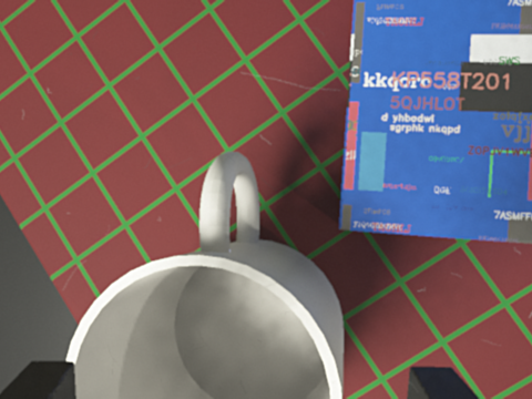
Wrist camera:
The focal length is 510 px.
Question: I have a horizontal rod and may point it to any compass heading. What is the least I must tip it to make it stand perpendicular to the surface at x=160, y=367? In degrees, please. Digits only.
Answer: 0

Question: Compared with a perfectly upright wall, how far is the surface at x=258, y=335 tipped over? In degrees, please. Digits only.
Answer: 90

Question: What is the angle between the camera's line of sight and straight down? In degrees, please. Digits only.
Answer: 9

